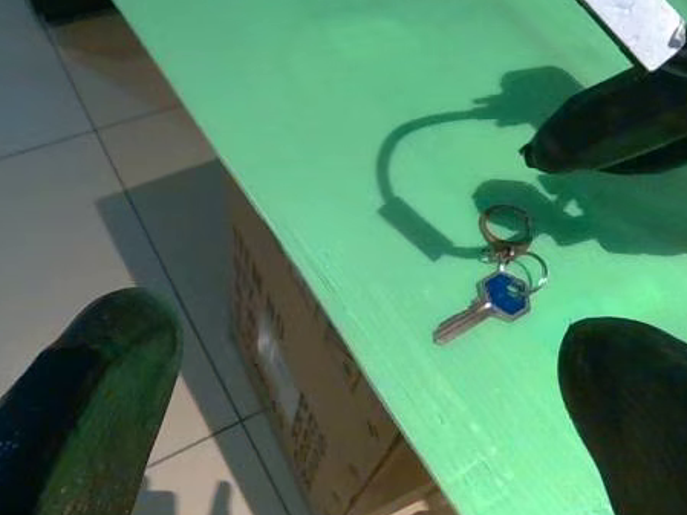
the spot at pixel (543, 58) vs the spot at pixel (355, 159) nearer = the spot at pixel (355, 159)
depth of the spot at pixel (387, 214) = 279 mm
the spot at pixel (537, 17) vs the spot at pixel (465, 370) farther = the spot at pixel (537, 17)
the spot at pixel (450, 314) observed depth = 255 mm
